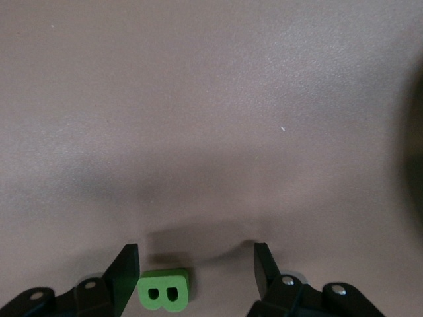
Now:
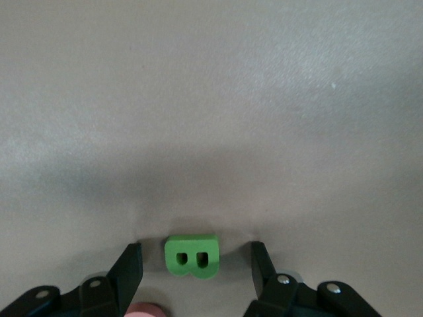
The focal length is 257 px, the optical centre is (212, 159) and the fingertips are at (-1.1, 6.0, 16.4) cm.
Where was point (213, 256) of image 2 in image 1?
[181, 291]
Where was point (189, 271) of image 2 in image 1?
[161, 304]
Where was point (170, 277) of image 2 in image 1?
[144, 310]
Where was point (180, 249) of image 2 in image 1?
[152, 285]
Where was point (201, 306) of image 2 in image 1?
out of view
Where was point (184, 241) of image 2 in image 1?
[154, 278]
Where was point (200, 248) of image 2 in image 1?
[170, 284]
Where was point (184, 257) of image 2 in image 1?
[156, 293]
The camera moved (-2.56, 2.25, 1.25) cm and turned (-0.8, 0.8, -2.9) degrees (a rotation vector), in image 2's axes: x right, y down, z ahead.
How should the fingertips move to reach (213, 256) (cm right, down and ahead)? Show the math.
Same point in image 1: (181, 291)
Lens distortion: small
Without the rotation = (181, 291) rotated by (0.8, -0.8, 2.9) degrees = (171, 285)
Disparity in x = 171 - 213 = -42 px
Pixels from centre = 171 - 212 = -41 px
Depth = (focal length · move right - pixels from centre · move ahead) / disparity = (257 · (-2.56) - (-41) · 1.25) / (-42) = (-657.92 - (-51.25)) / (-42) = -606.67 / (-42) = 14.4 cm
Right of the camera = (x - centre x) · depth / focal length = (213 - 212) · 14.4 / 257 = 0.1 cm
Down from the camera = (y - centre y) · depth / focal length = (256 - 159) · 14.4 / 257 = 5.4 cm
Offset = (right, down, depth) - fingertips = (0.1, 5.4, 14.4) - (-1.1, 6.0, 16.4) = (1.2, -0.6, -2.0) cm
Between the fingers? yes
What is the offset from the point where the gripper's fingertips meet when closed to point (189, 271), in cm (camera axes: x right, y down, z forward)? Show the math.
Same point in image 1: (161, 304)
Lens distortion: small
Without the rotation = (161, 304) rotated by (0.8, -0.8, 2.9) degrees = (151, 297)
Disparity in x = 151 - 189 = -38 px
Pixels from centre = 151 - 212 = -61 px
Depth = (focal length · move right - pixels from centre · move ahead) / disparity = (257 · (-2.56) - (-61) · 1.25) / (-38) = (-657.92 - (-76.25)) / (-38) = -581.67 / (-38) = 15.3 cm
Right of the camera = (x - centre x) · depth / focal length = (189 - 212) · 15.3 / 257 = -1.4 cm
Down from the camera = (y - centre y) · depth / focal length = (271 - 159) · 15.3 / 257 = 6.7 cm
Offset = (right, down, depth) - fingertips = (-1.4, 6.7, 15.3) - (-1.1, 6.0, 16.4) = (-0.3, 0.7, -1.1) cm
Between the fingers? yes
